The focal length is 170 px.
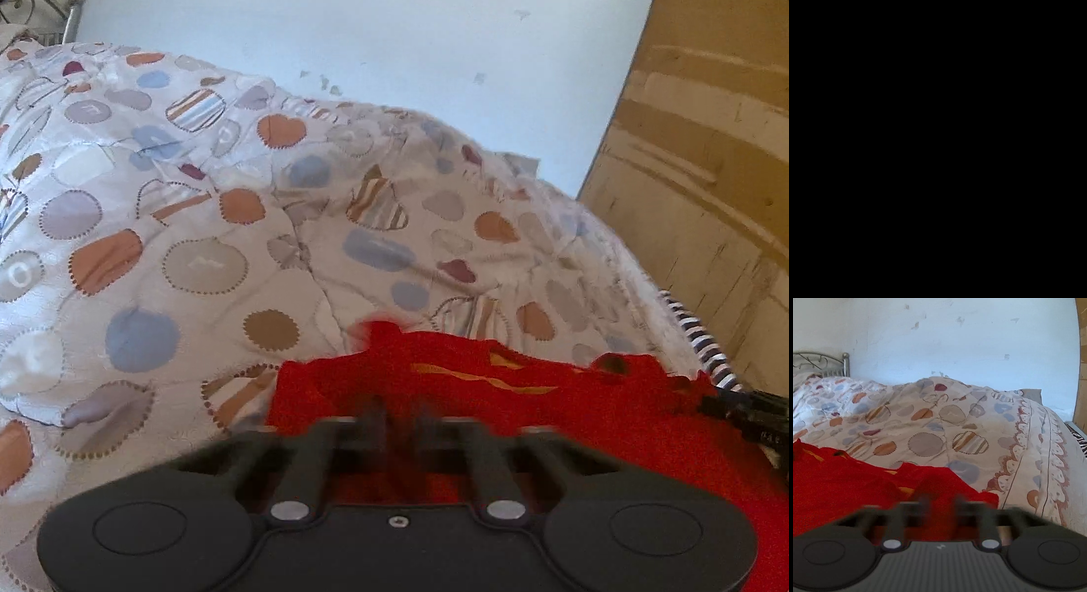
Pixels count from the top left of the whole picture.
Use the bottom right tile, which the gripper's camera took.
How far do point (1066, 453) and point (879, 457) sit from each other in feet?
1.29

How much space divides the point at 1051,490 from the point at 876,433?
382mm

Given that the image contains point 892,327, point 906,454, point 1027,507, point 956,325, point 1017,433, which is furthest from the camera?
point 892,327

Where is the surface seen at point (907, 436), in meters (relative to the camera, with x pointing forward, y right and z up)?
(0.362, -0.072, 0.019)

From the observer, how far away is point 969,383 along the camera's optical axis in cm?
127.7

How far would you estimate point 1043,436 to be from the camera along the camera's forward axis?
0.35m

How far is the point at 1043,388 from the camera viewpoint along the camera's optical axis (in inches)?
41.56

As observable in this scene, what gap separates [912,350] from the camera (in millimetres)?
1331

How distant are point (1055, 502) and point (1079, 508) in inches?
2.03

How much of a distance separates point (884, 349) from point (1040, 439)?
64.24 inches

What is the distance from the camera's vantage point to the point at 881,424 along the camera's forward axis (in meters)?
0.46

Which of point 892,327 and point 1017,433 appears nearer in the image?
point 1017,433

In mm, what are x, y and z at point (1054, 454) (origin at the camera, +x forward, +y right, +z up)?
(292, 241, -16)

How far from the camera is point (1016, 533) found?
59mm

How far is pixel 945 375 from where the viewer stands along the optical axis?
4.340ft

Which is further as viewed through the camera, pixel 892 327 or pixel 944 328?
pixel 892 327

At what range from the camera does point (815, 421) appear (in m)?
0.48
